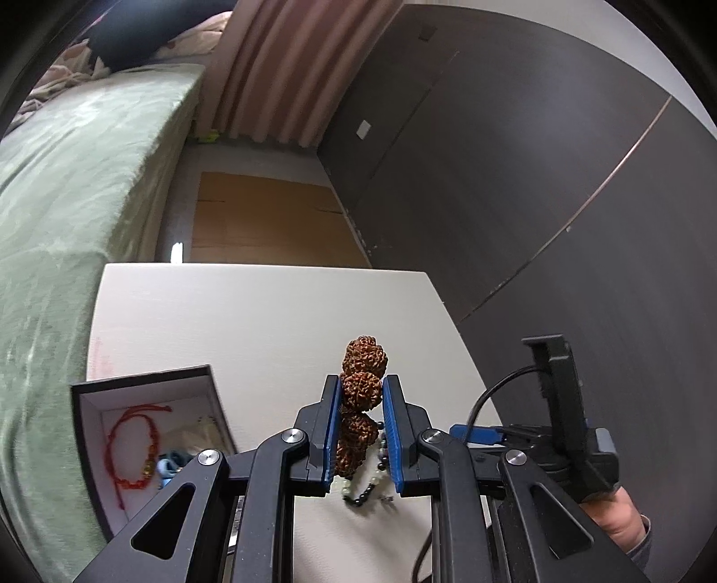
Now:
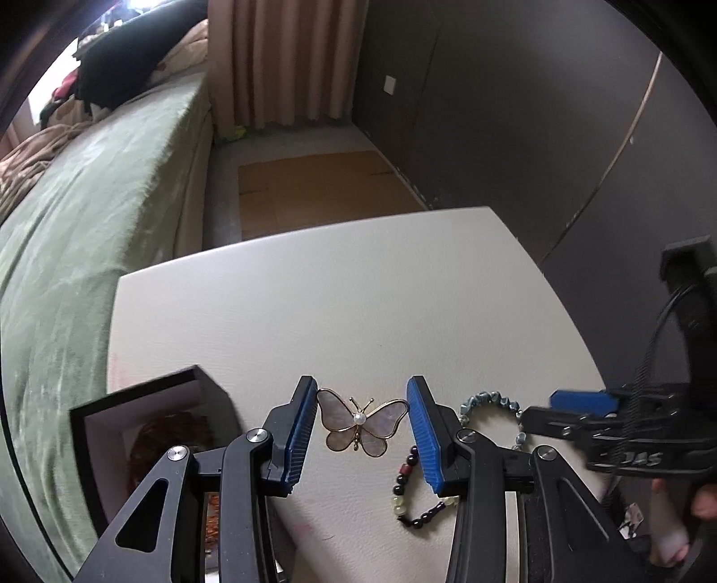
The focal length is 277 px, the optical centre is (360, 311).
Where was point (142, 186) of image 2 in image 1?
[131, 174]
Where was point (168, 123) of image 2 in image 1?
[162, 112]
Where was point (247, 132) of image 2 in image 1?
[219, 138]
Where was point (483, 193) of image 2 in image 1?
[420, 252]
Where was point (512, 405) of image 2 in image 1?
hidden
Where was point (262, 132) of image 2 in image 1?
[232, 141]
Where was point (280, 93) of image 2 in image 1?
[262, 109]
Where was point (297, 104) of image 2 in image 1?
[273, 124]
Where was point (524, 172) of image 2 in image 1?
[462, 240]
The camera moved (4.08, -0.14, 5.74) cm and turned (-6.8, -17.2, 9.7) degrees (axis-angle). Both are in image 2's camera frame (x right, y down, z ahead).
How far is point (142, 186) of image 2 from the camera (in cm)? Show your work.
Match in image 1: (131, 174)
Lens distortion: too large to triangulate
Estimated depth: about 29.5 cm
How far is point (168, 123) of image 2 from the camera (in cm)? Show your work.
Match in image 1: (162, 112)
Lens distortion: too large to triangulate
Estimated depth: about 43.0 cm
